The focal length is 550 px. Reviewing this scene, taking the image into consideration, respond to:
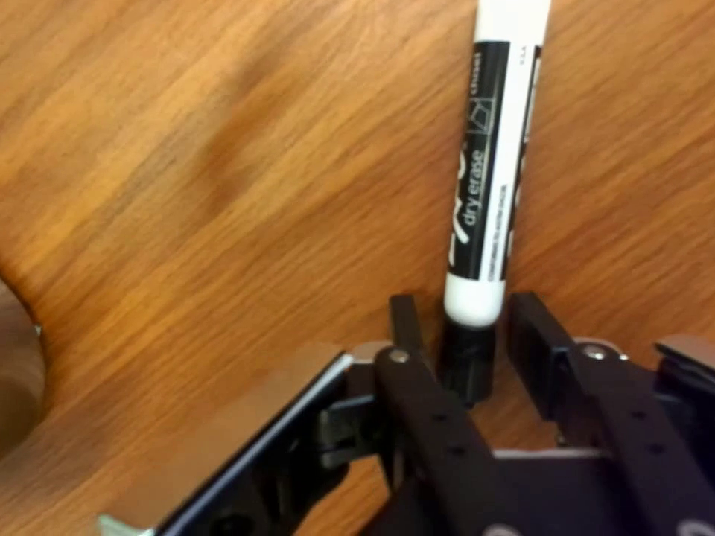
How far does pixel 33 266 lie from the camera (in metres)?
0.19

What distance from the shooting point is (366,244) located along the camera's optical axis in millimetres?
176

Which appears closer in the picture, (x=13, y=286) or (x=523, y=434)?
(x=523, y=434)

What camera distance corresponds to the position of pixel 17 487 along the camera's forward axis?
21.8cm

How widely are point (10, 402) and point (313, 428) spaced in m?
0.13

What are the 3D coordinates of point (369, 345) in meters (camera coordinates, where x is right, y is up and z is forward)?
(0.003, -0.019, 0.134)

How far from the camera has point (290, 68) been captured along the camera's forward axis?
16.6 centimetres

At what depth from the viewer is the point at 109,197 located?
0.603ft

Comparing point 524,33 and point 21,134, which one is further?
point 21,134

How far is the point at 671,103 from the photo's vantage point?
15.5 centimetres

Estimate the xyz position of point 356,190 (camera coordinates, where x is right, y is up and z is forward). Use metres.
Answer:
(0.000, 0.025, 0.173)

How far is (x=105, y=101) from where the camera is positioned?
0.18 m

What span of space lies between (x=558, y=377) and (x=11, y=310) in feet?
0.57

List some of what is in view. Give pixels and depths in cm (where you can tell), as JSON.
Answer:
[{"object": "long marker", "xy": [492, 183], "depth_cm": 15.5}, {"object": "black cap", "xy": [466, 365]}]

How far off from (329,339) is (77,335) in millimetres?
91

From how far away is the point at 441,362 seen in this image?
0.12m

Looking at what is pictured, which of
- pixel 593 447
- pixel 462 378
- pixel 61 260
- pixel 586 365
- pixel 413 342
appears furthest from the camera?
pixel 61 260
